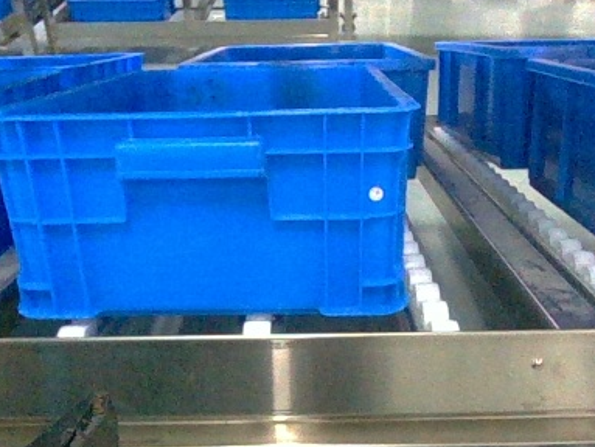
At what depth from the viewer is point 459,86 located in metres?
1.092

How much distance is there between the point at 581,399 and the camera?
45.0cm

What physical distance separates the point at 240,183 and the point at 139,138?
77 millimetres

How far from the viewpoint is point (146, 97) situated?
826 mm

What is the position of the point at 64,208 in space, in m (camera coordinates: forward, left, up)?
(0.463, 0.171, 0.010)

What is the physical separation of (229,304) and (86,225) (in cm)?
12.4

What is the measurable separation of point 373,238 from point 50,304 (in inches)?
10.21

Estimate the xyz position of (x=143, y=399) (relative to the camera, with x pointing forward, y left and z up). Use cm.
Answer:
(45.0, 11.3, -13.0)

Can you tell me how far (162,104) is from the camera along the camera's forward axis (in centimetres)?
85.0

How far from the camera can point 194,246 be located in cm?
47.2

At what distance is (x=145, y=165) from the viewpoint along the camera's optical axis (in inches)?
17.13

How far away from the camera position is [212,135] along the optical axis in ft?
1.452

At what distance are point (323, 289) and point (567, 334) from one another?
18.0 cm

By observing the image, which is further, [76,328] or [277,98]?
[277,98]

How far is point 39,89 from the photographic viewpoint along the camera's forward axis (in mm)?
754

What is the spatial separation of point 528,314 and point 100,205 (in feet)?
1.138

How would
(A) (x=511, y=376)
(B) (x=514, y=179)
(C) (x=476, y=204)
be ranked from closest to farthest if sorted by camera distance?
(A) (x=511, y=376), (C) (x=476, y=204), (B) (x=514, y=179)

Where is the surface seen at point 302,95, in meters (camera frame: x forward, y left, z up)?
(0.849, -0.007, 0.170)

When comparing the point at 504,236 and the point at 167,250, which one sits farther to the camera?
the point at 504,236

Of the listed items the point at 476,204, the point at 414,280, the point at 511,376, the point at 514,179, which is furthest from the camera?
the point at 514,179

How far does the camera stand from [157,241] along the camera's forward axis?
47.1 centimetres

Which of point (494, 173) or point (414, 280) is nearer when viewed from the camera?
point (414, 280)

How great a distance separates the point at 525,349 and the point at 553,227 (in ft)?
0.840
